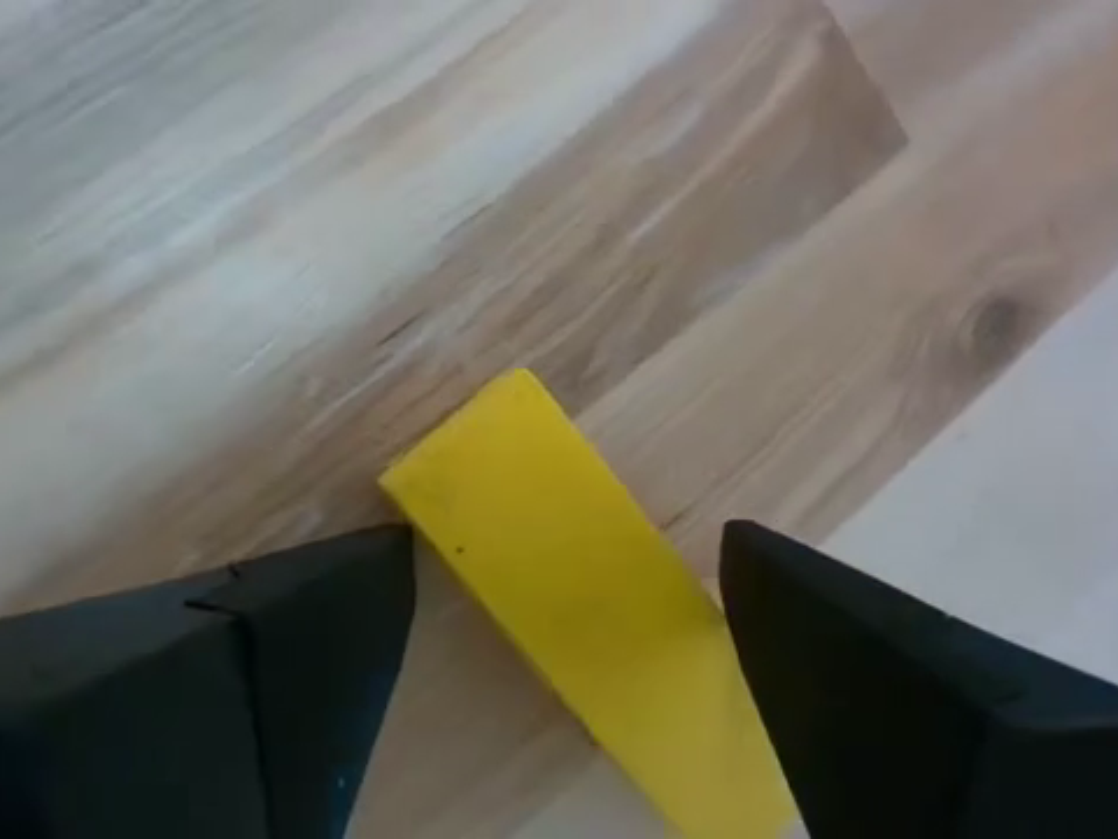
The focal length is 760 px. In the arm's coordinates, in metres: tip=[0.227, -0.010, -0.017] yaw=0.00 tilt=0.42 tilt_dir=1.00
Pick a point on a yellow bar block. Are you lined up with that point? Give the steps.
Yellow bar block: pixel (527, 513)
Where the gripper would land: (554, 559)
Error right in the picture ≈ -0.007 m
Error up in the picture ≈ 0.008 m
Picture right, in the arm's axes = (cos(yaw), sin(yaw)) = (cos(0.00), sin(0.00)) = (1.000, 0.000)
Picture up, in the arm's axes = (-sin(yaw), cos(yaw)) = (0.000, 1.000)
Move = error right · picture right + error up · picture up = -0.007 · (1.000, 0.000) + 0.008 · (0.000, 1.000) = (-0.007, 0.008) m
New position = tip + move = (0.227, -0.010) + (-0.007, 0.008) = (0.220, -0.002) m
Distance to move = √((-0.007)² + 0.008²) = 0.011 m
Lined up (within 0.02 m)? 0.011 < 0.02, so yes
